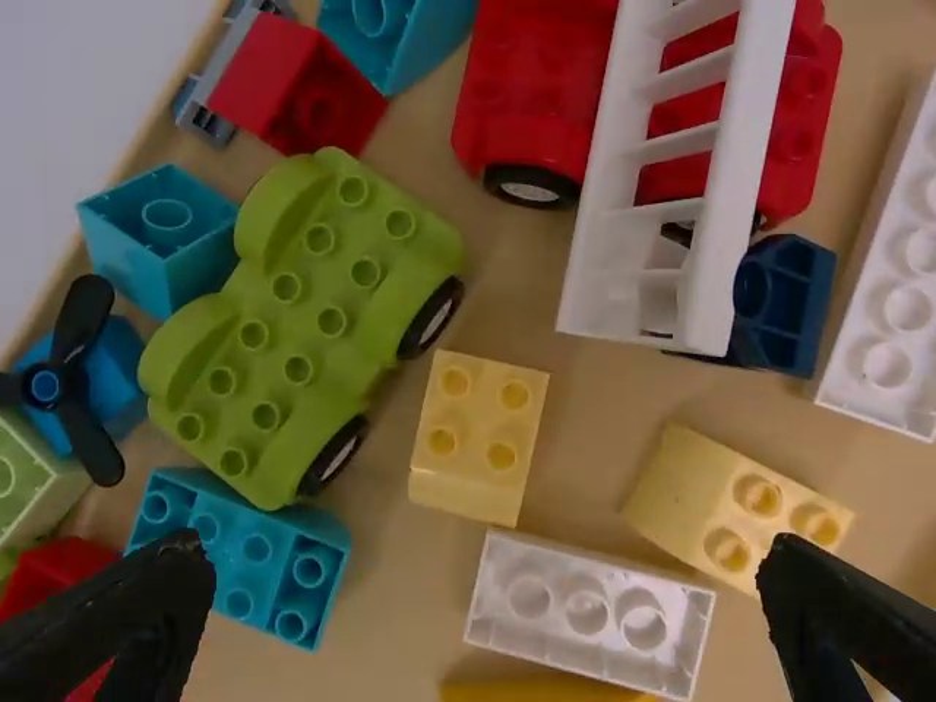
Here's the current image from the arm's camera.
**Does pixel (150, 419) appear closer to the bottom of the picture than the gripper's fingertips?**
No

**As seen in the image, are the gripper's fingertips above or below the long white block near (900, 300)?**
Below

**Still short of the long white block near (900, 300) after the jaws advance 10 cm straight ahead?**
No

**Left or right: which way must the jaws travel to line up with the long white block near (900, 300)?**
right

